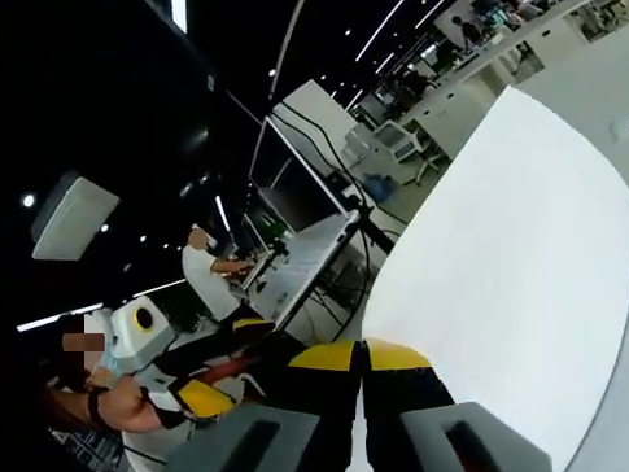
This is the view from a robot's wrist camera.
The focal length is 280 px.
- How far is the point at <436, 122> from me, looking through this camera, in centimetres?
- ~244.9 centimetres
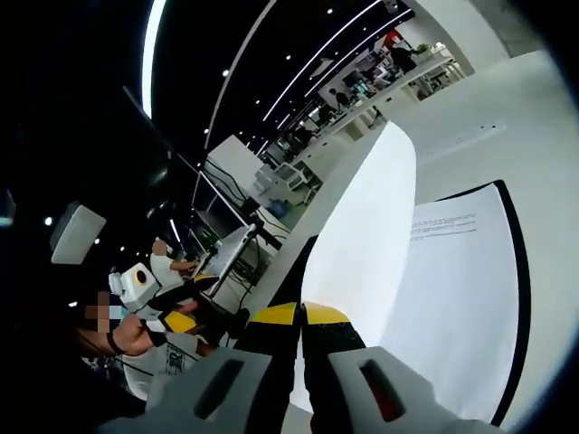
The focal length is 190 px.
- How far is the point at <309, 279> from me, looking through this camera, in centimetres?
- ~12.0 centimetres
